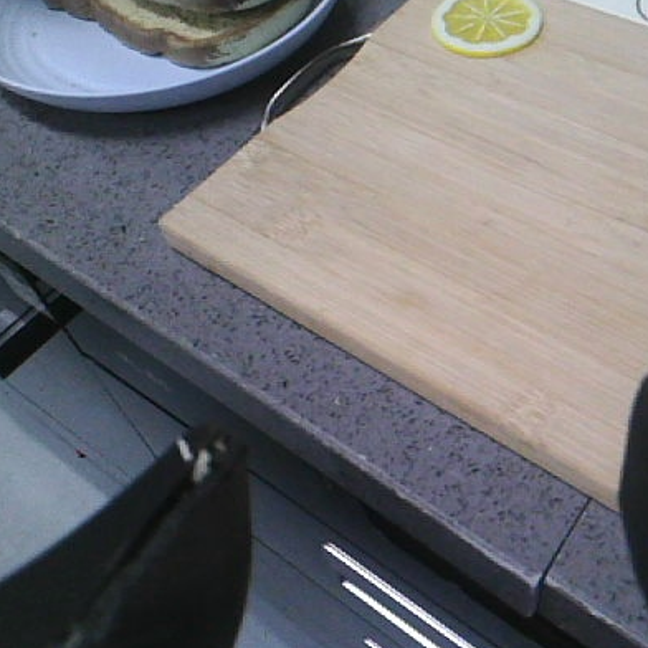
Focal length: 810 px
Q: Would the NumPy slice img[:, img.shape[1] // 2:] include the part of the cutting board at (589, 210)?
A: yes
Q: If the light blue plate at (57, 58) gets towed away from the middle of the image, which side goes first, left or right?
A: left
